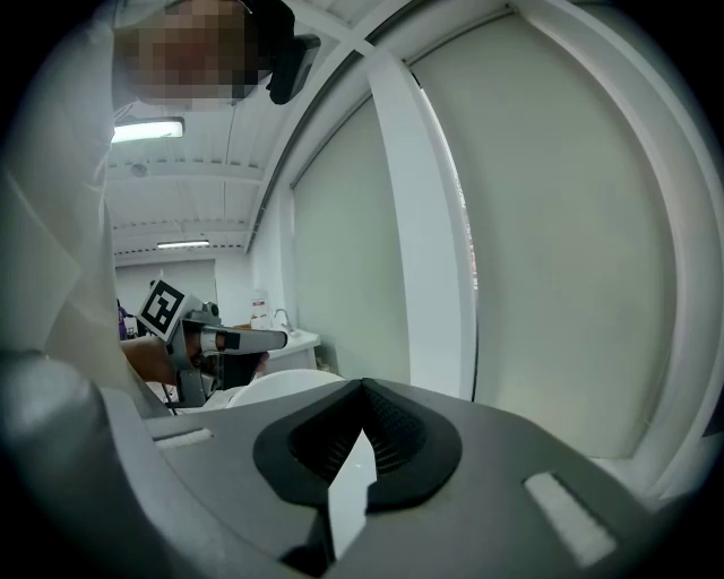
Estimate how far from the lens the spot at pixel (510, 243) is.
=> 48.1 centimeters
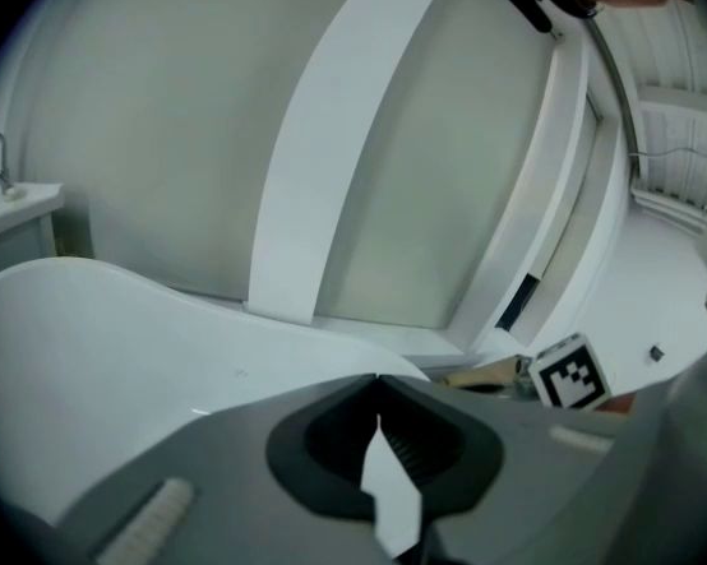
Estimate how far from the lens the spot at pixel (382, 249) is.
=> 76.2 centimeters
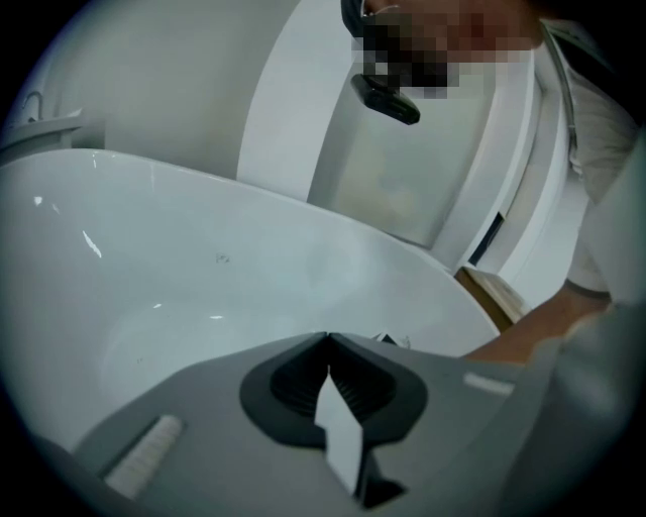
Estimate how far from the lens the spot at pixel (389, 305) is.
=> 43.3 centimeters
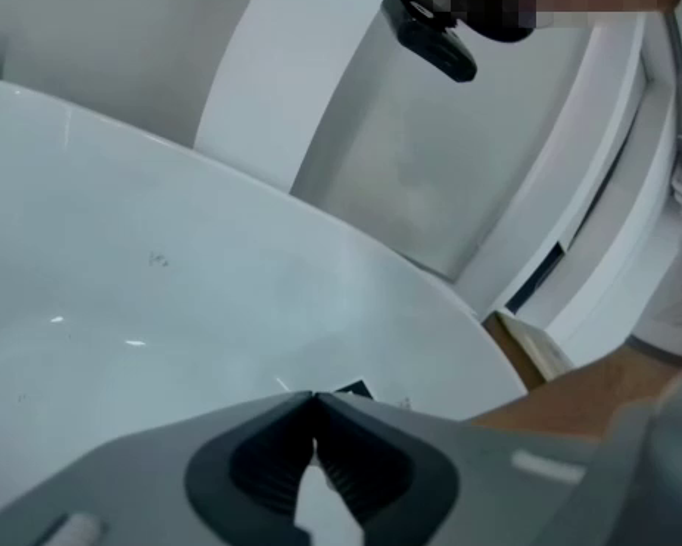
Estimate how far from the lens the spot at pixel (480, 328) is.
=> 40.2 centimeters
